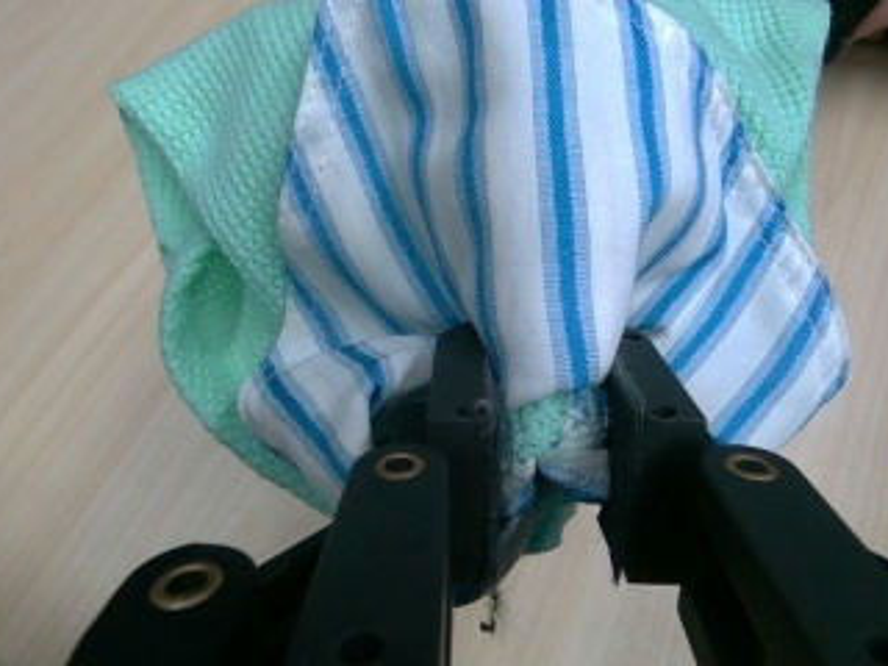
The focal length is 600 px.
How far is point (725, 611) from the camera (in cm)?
6.5
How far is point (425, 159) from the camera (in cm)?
8.6
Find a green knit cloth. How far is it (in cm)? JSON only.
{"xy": [209, 104], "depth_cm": 9.7}
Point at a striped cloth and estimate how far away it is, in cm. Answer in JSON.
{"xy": [528, 195], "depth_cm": 7.9}
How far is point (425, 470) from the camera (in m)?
0.068
